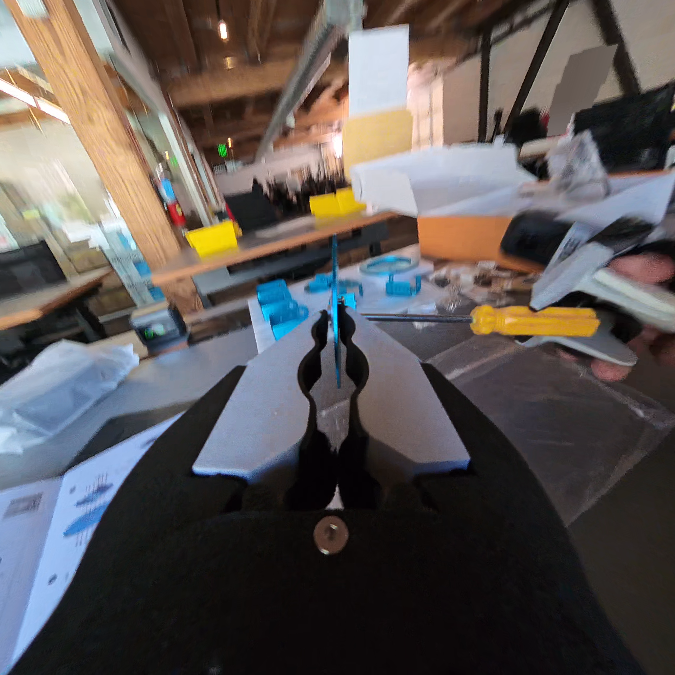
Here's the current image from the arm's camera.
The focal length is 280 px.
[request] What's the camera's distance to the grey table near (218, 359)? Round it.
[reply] 43 cm.
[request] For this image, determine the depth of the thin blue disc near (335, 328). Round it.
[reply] 12 cm.
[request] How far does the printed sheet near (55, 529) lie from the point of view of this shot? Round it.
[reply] 23 cm.
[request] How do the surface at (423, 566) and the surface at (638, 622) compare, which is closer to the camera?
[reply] The surface at (423, 566).
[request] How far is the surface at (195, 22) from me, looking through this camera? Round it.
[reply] 441 cm.
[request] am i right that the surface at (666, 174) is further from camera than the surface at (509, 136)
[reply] No.
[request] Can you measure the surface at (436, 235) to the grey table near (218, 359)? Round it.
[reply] 49 cm.
